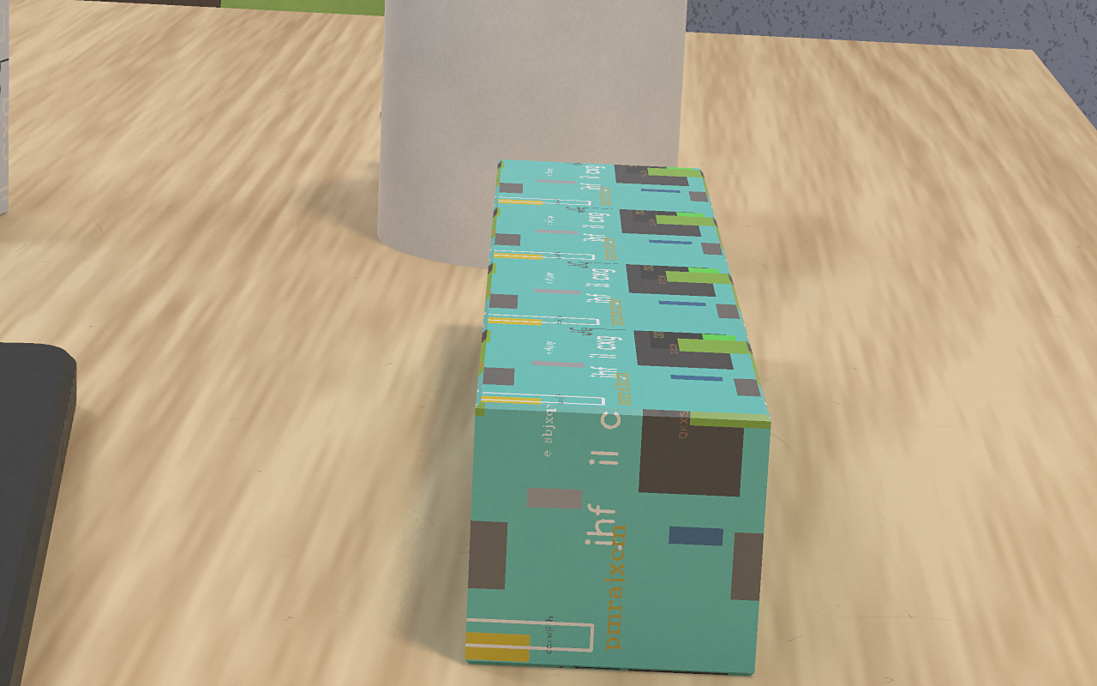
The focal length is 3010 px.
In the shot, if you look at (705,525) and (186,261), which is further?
(186,261)

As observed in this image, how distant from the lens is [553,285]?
1.717 ft

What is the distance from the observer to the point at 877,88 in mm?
1038

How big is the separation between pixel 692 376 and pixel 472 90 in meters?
0.26

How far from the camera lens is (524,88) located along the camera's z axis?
715 mm

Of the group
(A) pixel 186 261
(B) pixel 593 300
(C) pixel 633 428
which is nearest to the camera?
(C) pixel 633 428

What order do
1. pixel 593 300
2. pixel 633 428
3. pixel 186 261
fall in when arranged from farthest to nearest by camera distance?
pixel 186 261, pixel 593 300, pixel 633 428

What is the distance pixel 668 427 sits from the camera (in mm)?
445

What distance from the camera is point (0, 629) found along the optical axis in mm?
424

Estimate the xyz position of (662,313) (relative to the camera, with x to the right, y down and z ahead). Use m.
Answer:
(0.019, -0.005, 0.507)

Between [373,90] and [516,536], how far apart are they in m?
0.55

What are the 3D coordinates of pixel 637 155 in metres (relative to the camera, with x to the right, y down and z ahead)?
(0.021, -0.045, 0.729)

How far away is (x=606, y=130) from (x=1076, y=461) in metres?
0.18

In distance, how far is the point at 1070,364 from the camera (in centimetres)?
65.9

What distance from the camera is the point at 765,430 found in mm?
445

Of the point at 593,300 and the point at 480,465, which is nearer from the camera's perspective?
the point at 480,465

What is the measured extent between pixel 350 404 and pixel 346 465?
1.71 inches

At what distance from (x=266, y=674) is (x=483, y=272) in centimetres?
28.5

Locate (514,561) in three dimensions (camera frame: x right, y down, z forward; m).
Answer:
(-0.005, 0.033, 0.450)

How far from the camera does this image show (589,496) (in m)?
0.45

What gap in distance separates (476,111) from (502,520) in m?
0.28

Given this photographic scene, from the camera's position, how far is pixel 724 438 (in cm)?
44.5

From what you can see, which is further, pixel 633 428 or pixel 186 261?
pixel 186 261
